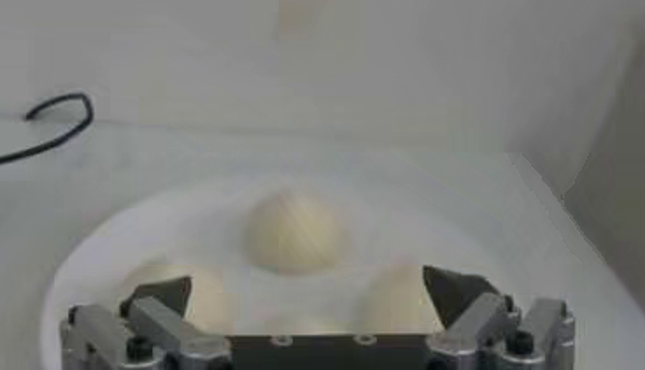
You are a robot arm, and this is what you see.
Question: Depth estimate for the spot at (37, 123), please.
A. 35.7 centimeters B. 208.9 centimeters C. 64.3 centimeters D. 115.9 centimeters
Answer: C

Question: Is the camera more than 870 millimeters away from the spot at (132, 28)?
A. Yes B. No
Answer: B

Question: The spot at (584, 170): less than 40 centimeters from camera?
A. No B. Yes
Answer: A

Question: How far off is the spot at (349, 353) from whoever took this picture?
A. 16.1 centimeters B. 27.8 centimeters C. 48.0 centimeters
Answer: A

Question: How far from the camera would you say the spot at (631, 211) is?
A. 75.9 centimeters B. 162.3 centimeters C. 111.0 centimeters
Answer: A

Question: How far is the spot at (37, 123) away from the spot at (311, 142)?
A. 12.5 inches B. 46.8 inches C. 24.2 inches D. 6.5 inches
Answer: A

